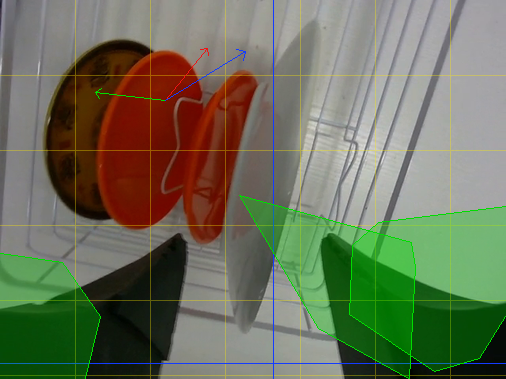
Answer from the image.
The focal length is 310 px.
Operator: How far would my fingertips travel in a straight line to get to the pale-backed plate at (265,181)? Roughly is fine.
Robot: 3 cm
